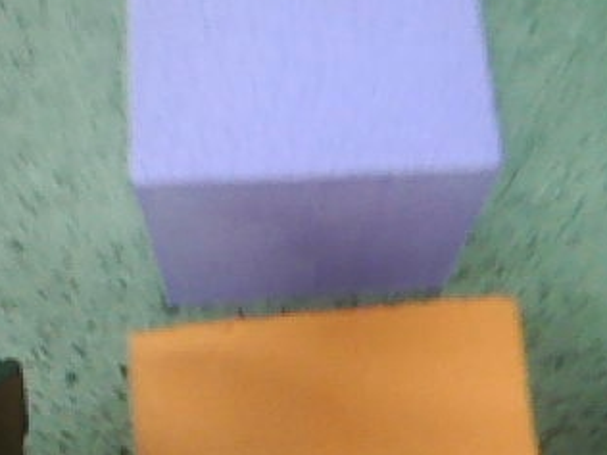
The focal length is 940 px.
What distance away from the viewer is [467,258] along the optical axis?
0.211 metres

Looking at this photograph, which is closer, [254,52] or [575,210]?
[254,52]

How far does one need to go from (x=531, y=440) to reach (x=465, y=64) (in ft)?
0.208

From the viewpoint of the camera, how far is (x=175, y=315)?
205 millimetres

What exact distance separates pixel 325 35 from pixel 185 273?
0.057 metres

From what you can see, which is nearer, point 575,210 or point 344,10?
point 344,10

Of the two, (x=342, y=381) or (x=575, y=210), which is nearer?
(x=342, y=381)

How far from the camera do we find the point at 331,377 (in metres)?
0.140

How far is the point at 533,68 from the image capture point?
229 millimetres

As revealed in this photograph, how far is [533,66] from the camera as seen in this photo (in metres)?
0.229

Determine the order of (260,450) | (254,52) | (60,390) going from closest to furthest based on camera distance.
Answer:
(260,450)
(254,52)
(60,390)

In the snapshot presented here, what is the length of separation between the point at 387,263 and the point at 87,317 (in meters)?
0.065

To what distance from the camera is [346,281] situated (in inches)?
7.76

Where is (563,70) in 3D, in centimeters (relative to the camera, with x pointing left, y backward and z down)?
(-6.4, -22.9, -3.9)

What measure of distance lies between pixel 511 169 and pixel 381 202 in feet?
0.222

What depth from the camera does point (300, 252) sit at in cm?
18.1

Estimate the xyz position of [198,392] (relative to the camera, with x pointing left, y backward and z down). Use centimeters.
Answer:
(1.5, -13.9, 2.4)

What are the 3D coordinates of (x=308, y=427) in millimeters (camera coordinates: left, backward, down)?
(-1, -137, 29)

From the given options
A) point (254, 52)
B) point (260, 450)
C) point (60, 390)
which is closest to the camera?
point (260, 450)

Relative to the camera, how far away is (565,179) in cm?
21.8

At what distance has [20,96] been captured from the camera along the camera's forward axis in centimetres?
22.4
